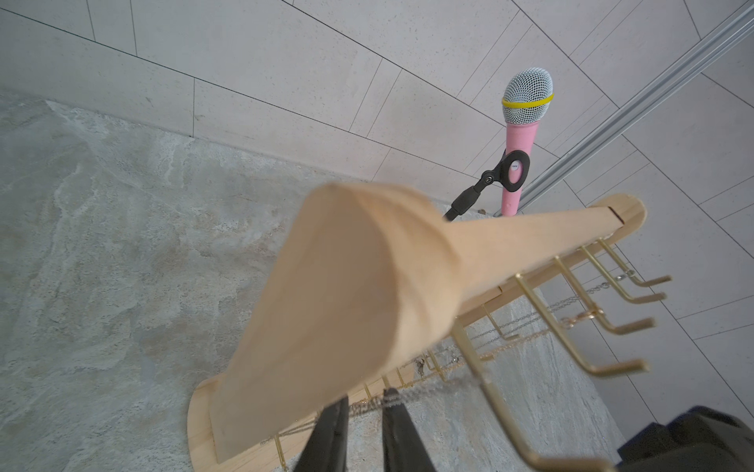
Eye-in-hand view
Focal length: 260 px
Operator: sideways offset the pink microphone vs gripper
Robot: Right: 0.177 m
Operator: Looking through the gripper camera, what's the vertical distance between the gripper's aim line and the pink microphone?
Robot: Up: 0.096 m
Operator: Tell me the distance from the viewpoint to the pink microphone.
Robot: ~0.288 m
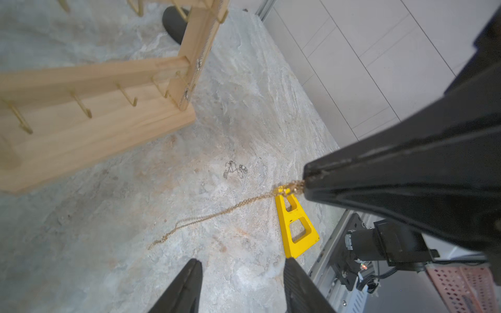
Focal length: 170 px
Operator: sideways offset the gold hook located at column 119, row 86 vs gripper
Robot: Left: 0.134 m
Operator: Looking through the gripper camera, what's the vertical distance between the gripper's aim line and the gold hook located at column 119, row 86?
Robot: Up: 0.073 m
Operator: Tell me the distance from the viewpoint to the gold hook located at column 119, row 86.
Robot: ~0.188 m
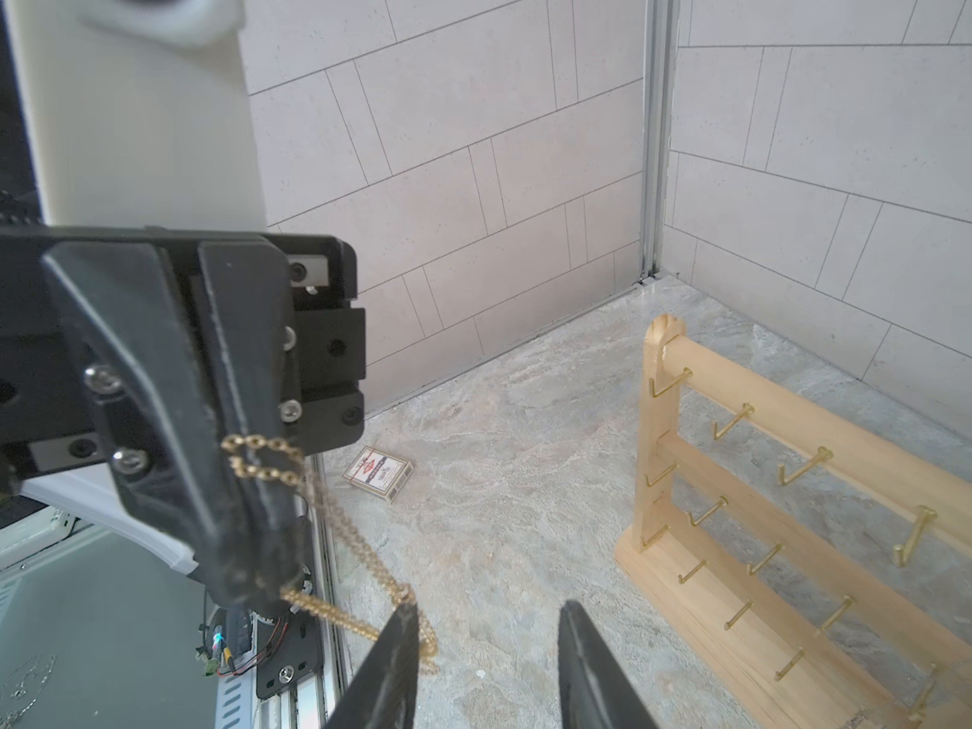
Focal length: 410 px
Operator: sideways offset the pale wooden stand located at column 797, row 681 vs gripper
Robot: Right: 0.235 m
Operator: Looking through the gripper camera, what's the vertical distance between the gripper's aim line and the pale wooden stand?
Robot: Down: 0.235 m
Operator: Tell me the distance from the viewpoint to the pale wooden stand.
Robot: ~0.308 m
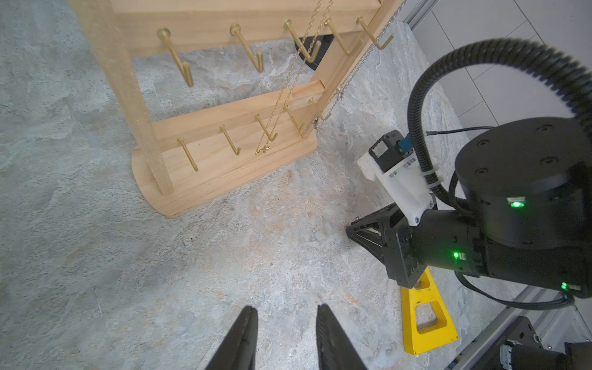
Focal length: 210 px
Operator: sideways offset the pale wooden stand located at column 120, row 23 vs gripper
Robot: Left: 0.070 m
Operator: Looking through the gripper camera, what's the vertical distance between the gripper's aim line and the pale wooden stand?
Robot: Up: 0.108 m
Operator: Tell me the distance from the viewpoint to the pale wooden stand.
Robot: ~0.086 m
